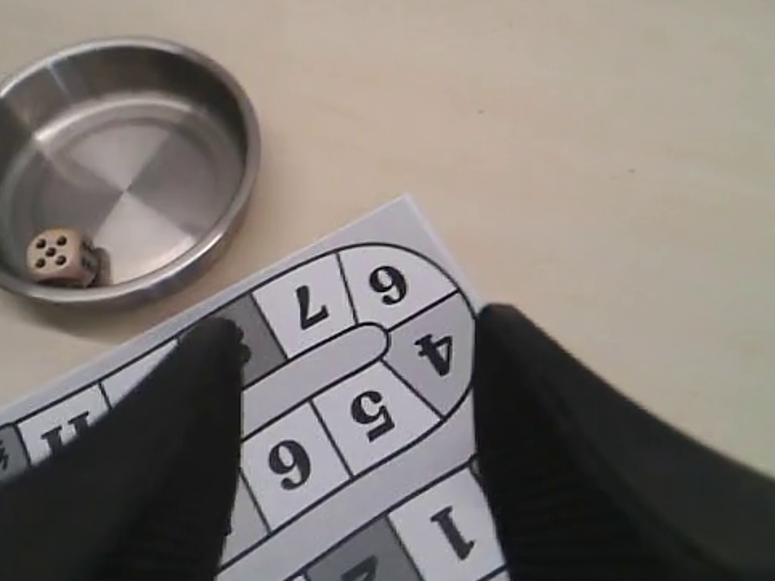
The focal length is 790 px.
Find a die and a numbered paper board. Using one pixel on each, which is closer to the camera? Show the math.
Die: at (61, 257), depth ≈ 43.4 cm
Numbered paper board: at (361, 504), depth ≈ 38.3 cm
Comparison: 38.3 < 43.4
Answer: numbered paper board
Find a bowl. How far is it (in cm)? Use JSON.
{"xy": [122, 140], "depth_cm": 50.5}
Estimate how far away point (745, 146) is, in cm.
47.2
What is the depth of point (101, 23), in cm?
56.5
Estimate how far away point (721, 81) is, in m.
0.499
